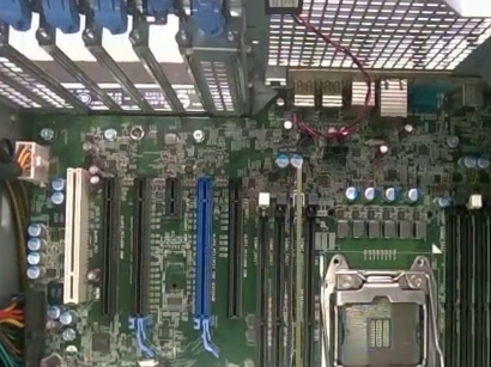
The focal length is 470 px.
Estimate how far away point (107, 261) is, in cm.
29.9
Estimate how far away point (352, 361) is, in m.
0.31
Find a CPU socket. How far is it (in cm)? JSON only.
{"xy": [380, 342], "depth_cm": 30.9}
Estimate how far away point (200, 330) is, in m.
0.31
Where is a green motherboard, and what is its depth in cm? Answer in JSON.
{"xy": [220, 220], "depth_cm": 31.1}
